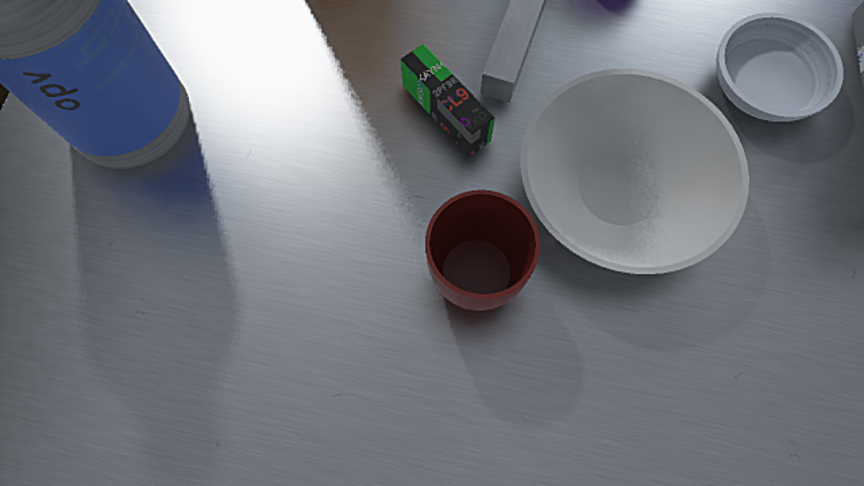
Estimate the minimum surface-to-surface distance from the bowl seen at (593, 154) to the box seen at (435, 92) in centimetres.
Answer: 1.8
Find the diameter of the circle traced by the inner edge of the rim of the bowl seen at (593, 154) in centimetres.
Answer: 10.6
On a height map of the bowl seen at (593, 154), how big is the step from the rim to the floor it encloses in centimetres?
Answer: 2.7
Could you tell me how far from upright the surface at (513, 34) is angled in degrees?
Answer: 90
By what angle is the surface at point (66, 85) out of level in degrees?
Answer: 90
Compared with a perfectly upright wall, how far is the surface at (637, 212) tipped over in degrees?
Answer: 89
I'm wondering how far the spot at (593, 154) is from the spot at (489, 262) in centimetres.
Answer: 8.5
